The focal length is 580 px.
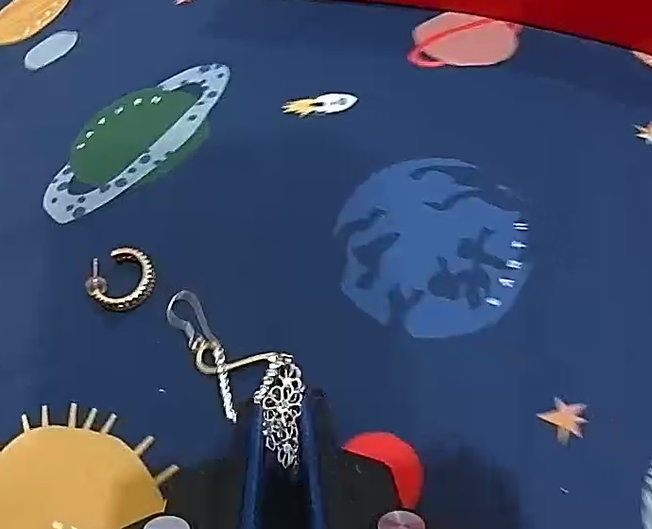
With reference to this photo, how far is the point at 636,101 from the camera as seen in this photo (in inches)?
6.56

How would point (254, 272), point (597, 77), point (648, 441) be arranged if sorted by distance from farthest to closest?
point (597, 77) > point (254, 272) > point (648, 441)

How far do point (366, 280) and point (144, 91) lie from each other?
0.108m

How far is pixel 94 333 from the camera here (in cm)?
14.5

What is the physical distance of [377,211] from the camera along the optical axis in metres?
0.156

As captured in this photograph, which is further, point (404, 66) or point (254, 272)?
point (404, 66)

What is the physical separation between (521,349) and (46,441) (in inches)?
4.68

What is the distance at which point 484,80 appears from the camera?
17.6 cm

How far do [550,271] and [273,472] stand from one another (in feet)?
0.273

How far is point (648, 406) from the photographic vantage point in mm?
121

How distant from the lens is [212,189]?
0.542ft

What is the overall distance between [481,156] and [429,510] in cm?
9.7

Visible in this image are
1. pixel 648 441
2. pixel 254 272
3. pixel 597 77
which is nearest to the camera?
pixel 648 441

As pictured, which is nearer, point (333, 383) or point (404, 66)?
point (333, 383)

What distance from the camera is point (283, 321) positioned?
0.142 metres

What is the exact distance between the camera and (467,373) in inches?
5.16

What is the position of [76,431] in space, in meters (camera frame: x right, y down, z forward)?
(-0.062, 0.042, 0.132)

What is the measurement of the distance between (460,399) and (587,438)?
1.24 inches

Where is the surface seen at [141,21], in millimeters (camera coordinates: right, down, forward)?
(-74, -100, 216)

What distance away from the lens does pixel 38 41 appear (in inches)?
8.70

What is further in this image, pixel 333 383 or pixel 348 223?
pixel 348 223

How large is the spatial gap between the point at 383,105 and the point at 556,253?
2.73 inches

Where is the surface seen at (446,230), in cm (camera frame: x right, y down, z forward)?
(3.1, -0.9, 15.0)
